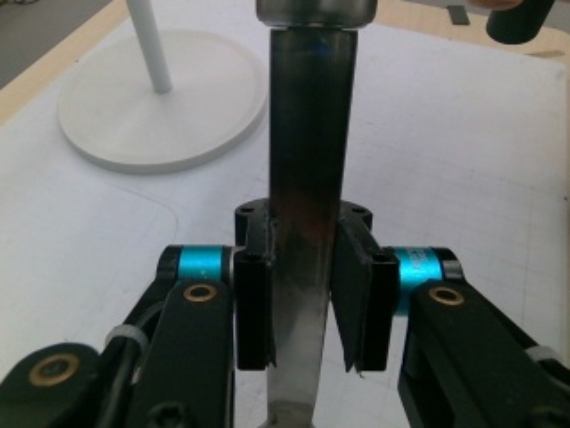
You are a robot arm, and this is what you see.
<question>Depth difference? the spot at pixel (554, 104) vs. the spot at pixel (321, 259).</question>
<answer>30.5cm</answer>
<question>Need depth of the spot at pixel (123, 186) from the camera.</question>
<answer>32.4cm</answer>
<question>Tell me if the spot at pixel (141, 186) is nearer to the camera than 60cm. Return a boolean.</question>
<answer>True</answer>
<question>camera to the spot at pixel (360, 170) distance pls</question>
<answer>34.0cm</answer>
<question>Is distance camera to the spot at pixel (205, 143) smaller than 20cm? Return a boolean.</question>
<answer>False</answer>
